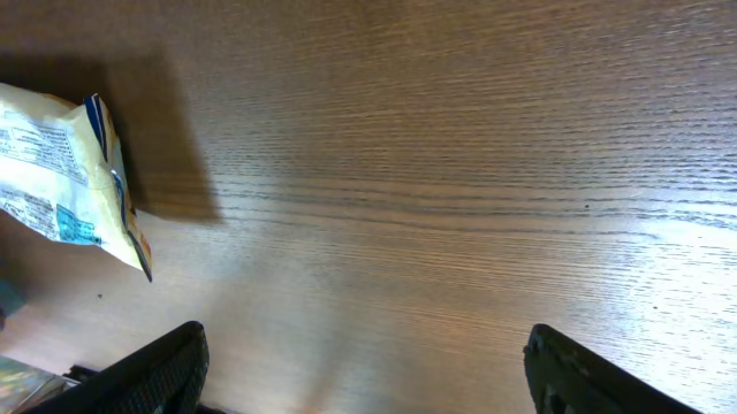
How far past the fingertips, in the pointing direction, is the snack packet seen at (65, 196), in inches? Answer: 6.7 in from the fingertips.
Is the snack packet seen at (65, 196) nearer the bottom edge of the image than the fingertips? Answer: No.
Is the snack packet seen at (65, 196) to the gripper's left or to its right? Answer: I'd say left.
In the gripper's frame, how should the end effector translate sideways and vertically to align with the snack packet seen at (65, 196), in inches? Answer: Shift 8.5 in left and 1.3 in down.
